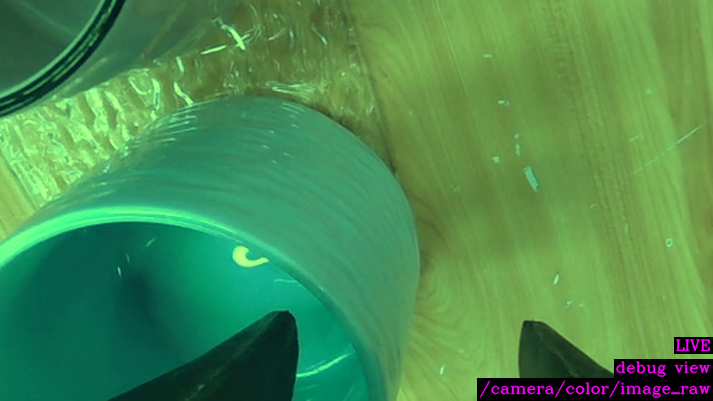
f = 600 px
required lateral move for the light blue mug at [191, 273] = Left.
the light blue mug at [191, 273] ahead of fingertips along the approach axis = 0.039 m.
